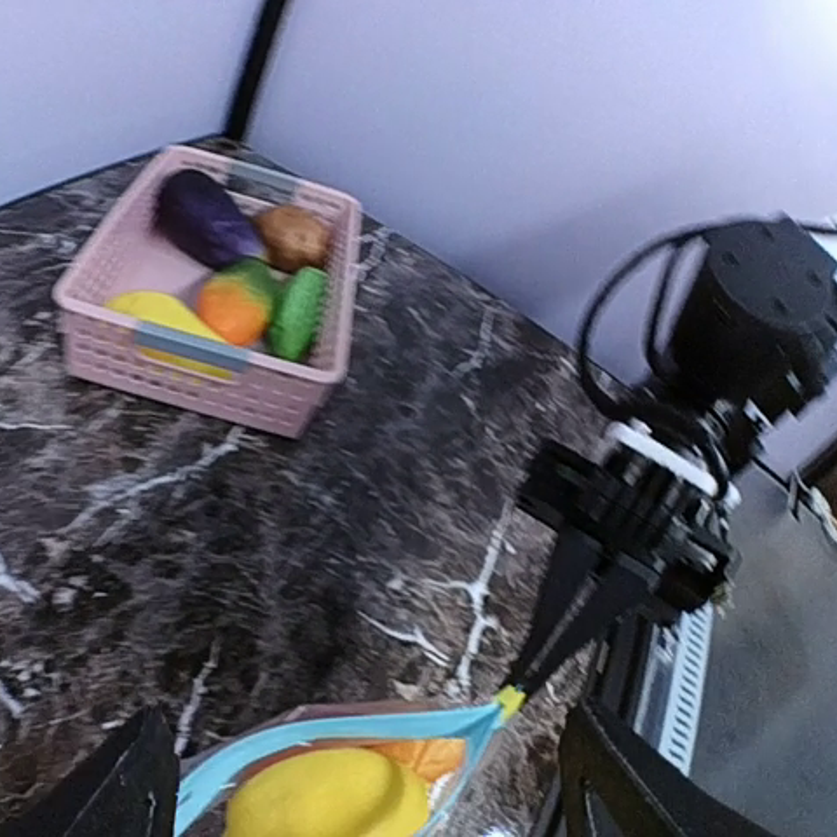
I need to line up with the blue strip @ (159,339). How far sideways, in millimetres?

133 millimetres left to line up with the blue strip @ (159,339).

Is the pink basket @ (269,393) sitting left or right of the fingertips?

I'm going with left.

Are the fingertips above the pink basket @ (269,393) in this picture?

No.

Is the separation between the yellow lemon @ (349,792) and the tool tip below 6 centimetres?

no

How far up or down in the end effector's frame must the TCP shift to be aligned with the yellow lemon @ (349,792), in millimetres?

The TCP, moving up or down in the tool frame to center on the yellow lemon @ (349,792), needs to go 118 millimetres down.

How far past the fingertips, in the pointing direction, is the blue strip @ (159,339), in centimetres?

30.0 centimetres in the pointing direction.

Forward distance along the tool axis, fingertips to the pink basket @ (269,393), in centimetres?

Approximately 33.0 centimetres.

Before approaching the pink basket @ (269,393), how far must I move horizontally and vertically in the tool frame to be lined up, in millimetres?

The sideways and vertical offset from the gripper's axis to the pink basket @ (269,393) is 66 millimetres left and 66 millimetres down.

